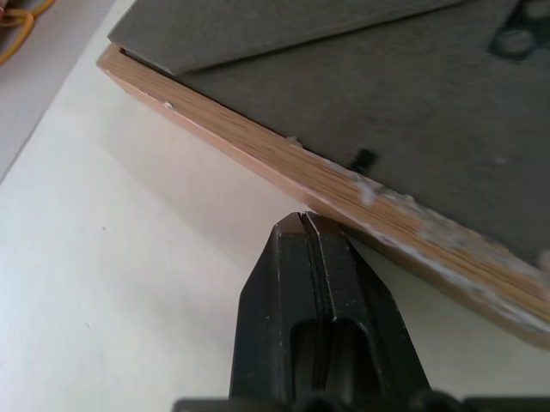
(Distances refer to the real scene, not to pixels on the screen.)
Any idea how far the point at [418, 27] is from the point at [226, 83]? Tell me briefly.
I get 5cm.
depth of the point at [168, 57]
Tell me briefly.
It's roughly 11cm from the lens.
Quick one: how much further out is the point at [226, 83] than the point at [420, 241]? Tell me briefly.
The point at [226, 83] is 3cm farther back.
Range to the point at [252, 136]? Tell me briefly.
Close to 9cm.
